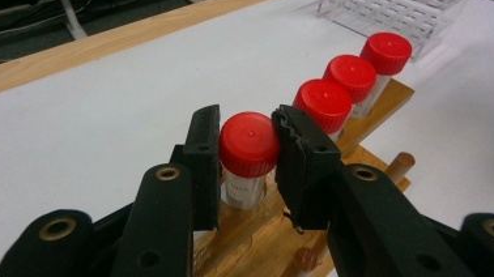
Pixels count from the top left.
Query: Let's figure out how wide the red cap @ [250, 145] is. Roughly is fine. Write numbers in words.
Result: seventeen millimetres
Query: camera to the red cap @ [250, 145] distance pls
Roughly is fine. Write numbers in words.
Result: eighty millimetres
